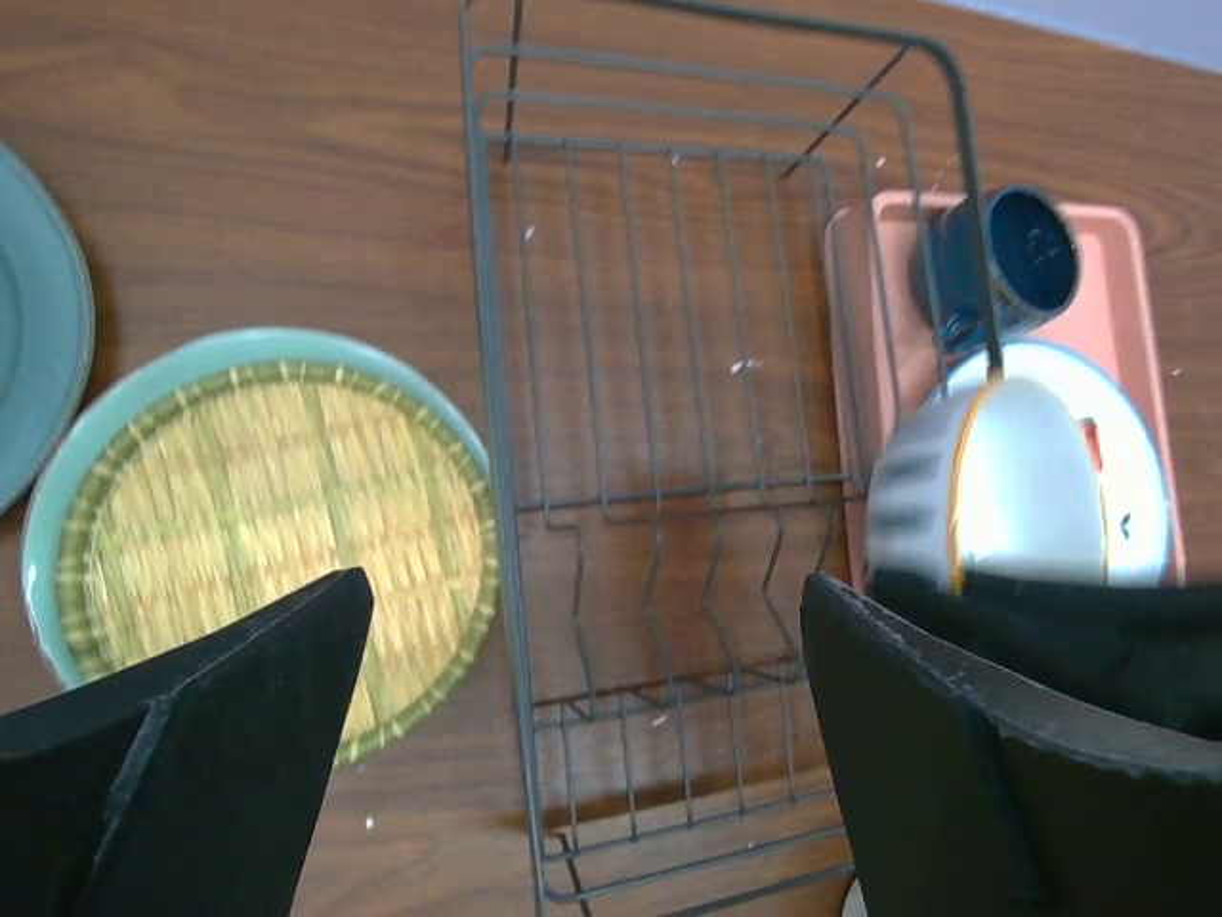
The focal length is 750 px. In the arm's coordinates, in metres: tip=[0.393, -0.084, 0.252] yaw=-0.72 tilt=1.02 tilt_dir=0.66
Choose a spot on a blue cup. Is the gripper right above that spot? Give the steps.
Blue cup: at (1033, 247)
Spot straight below the gripper: (465, 579)
Gap right in the image ≈ 0.322 m
Gap up in the image ≈ 0.195 m
Image right, in the arm's axes = (cos(yaw), sin(yaw)) = (cos(-0.72), sin(-0.72)) = (0.752, -0.659)
Image up, in the arm's axes = (-sin(yaw), cos(yaw)) = (0.659, 0.752)
Move = gap right · image right + gap up · image up = 0.322 · (0.752, -0.659) + 0.195 · (0.659, 0.752) = (0.371, -0.066) m
Goal = tip + move = (0.393, -0.084) + (0.371, -0.066) = (0.764, -0.150) m
Length of the move = √(0.371² + (-0.066)²) = 0.377 m
Lined up (within 0.02 m)? 0.377 ≥ 0.02, so no
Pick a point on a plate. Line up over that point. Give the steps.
Plate: at (44, 277)
Spot straight below the gripper: (465, 579)
Gap right in the image ≈ -0.182 m
Gap up in the image ≈ 0.127 m
Image right, in the arm's axes = (cos(yaw), sin(yaw)) = (cos(-0.72), sin(-0.72)) = (0.752, -0.659)
Image up, in the arm's axes = (-sin(yaw), cos(yaw)) = (0.659, 0.752)
Move = gap right · image right + gap up · image up = -0.182 · (0.752, -0.659) + 0.127 · (0.659, 0.752) = (-0.053, 0.215) m
Goal = tip + move = (0.393, -0.084) + (-0.053, 0.215) = (0.340, 0.131) m
Length of the move = √((-0.053)² + 0.215²) = 0.221 m
Lined up before the move (within 0.02 m)? 0.221 ≥ 0.02, so no
